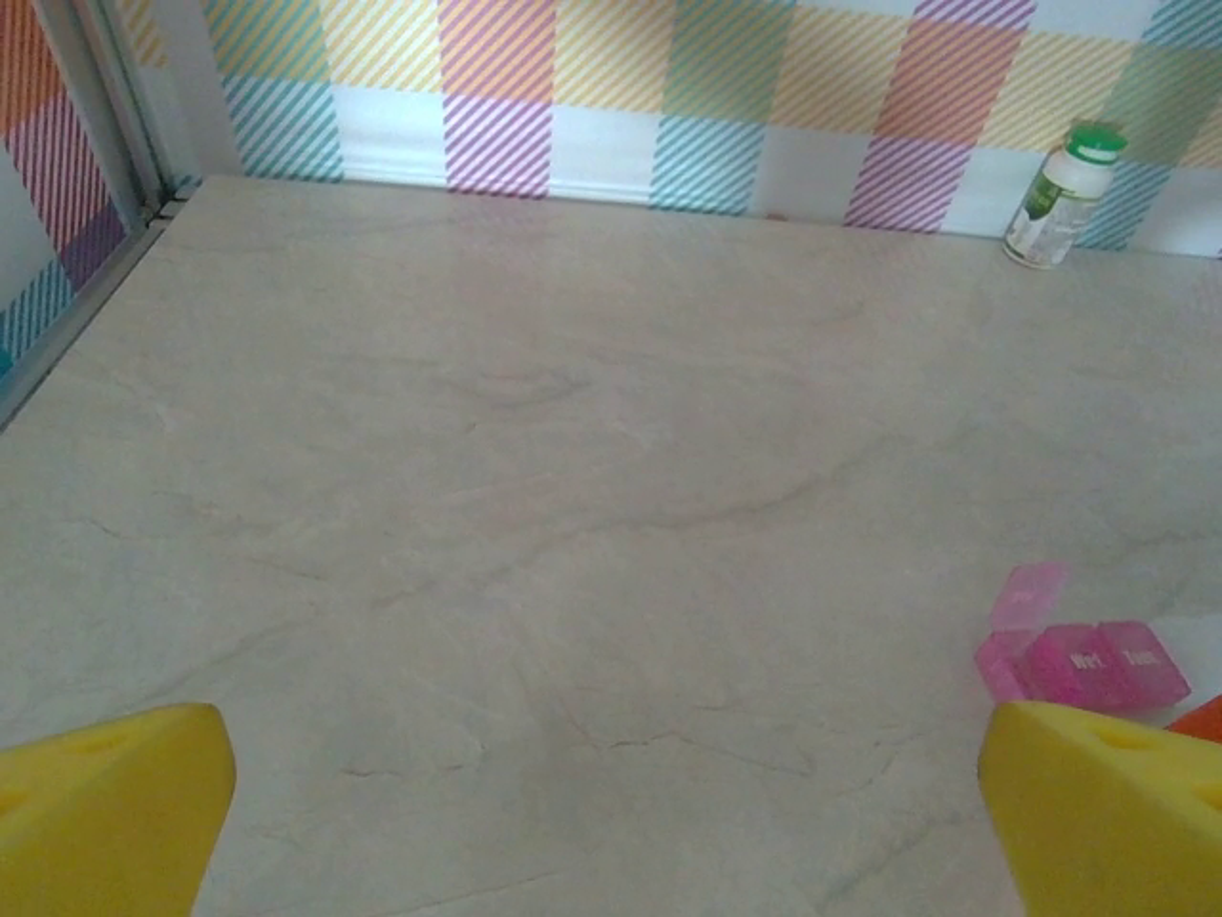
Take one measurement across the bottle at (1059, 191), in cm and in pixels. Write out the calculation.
Physical size ≈ 4.9 cm
Endpoints: (1037, 178), (1091, 209)
Apparent size = sqrt((1091 - 1037)^2 + (209 - 178)^2) = 62 px
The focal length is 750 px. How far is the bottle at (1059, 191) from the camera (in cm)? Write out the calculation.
Depth = focal length * physical size / apparent size = 750 * 4.9 / 62 = 59.3 cm
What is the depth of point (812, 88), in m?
0.588
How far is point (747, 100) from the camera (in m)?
0.596
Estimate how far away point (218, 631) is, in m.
0.344
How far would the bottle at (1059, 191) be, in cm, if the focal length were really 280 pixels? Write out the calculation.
Depth = focal length * physical size / apparent size = 280 * 4.9 / 62 = 22.1 cm
